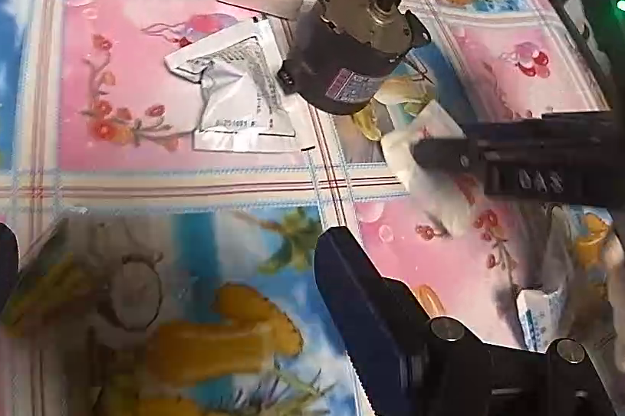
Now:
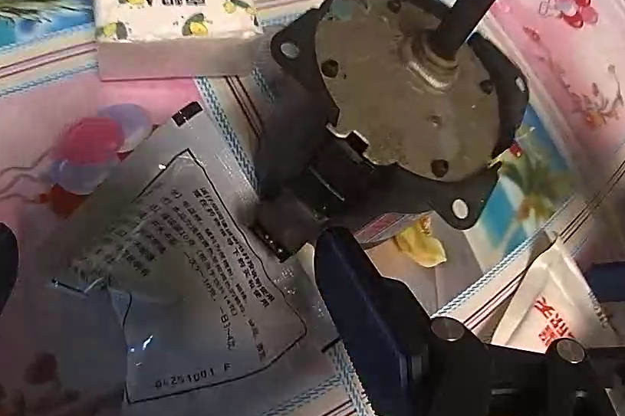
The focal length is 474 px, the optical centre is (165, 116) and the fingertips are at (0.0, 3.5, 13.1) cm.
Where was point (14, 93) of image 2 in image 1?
out of view
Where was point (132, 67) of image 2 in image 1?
out of view
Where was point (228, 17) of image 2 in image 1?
out of view
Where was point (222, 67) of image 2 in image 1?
[280, 11]
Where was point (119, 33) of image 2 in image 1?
out of view
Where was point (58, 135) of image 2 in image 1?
[190, 17]
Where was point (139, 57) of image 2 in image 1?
out of view
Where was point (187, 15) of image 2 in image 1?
out of view
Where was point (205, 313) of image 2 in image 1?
[247, 106]
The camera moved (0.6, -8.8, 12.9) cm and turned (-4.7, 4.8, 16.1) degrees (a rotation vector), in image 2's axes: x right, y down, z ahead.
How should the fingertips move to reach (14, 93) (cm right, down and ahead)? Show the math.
Match in image 1: out of view, so can't triangulate
Depth: about 15.9 cm
Right of the camera: about -5.3 cm
Down from the camera: about -0.8 cm
From the fingertips = (right, down, depth) - fingertips = (-5.3, -0.8, 15.9) - (0.0, 3.5, 13.1) = (-5.3, -4.3, 2.8) cm
Between the fingers? no
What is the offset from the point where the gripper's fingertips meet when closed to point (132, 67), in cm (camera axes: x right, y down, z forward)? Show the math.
Match in image 1: out of view, so can't triangulate
Depth: about 15.5 cm
Right of the camera = (x - centre x) * depth / focal length = (132 - 165) * 15.5 / 474 = -1.1 cm
Down from the camera = (y - centre y) * depth / focal length = (67 - 116) * 15.5 / 474 = -1.6 cm
From the fingertips = (right, down, depth) - fingertips = (-1.1, -1.6, 15.5) - (0.0, 3.5, 13.1) = (-1.1, -5.1, 2.4) cm
Between the fingers? no
